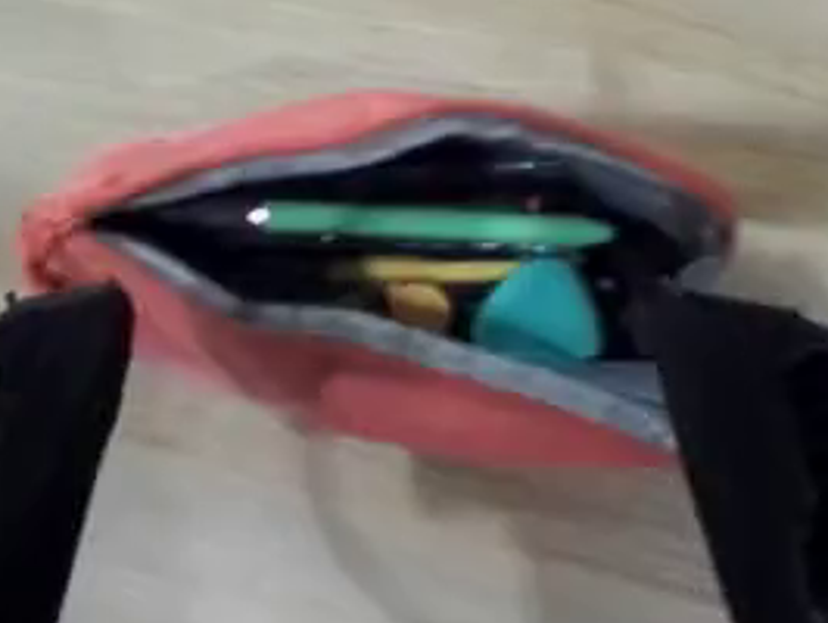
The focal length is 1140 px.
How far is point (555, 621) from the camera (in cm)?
40.8
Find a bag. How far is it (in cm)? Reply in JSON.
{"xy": [250, 306], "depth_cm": 32.6}
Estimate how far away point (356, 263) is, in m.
0.382
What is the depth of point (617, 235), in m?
0.371
